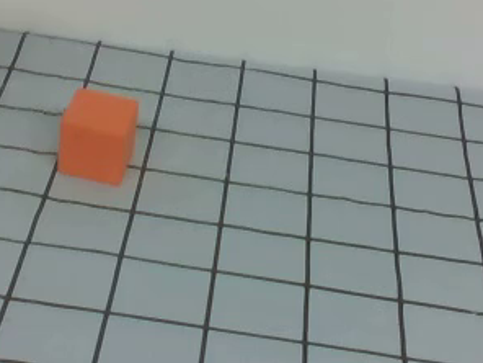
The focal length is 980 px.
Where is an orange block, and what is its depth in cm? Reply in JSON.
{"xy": [98, 133], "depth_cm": 54.3}
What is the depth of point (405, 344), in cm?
49.5
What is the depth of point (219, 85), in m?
0.653
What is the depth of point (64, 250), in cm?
51.3
